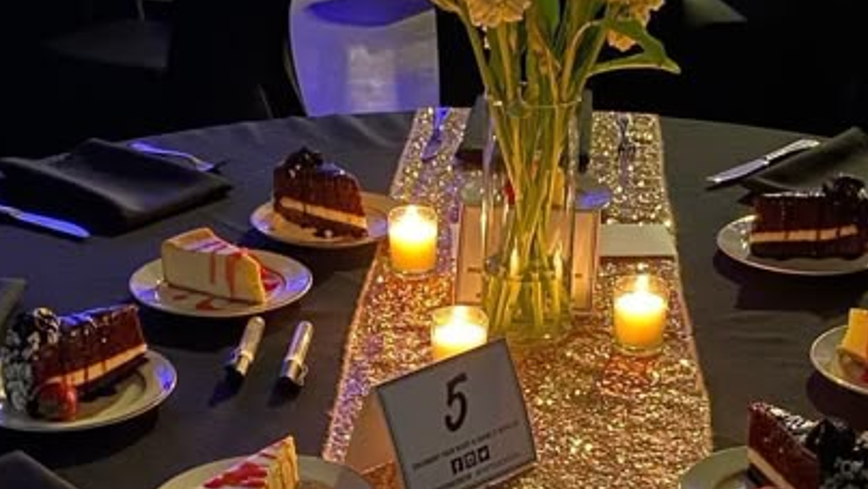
The glass flower vase at (528, 218) — depth?
A) 0.91 metres
B) 1.87 metres
B
The table number card at (446, 427) — depth?
A) 3.24 metres
B) 2.29 metres
C) 4.60 metres
D) 1.61 metres
D
Pixel (543, 268) — depth?
A) 1.89 metres
B) 3.68 metres
C) 0.97 metres
A
Pixel (421, 406) — depth?
A) 1.59 metres
B) 0.50 metres
C) 2.85 metres
D) 0.89 metres
A
Pixel (403, 261) — depth?
A) 4.03 metres
B) 2.03 metres
B
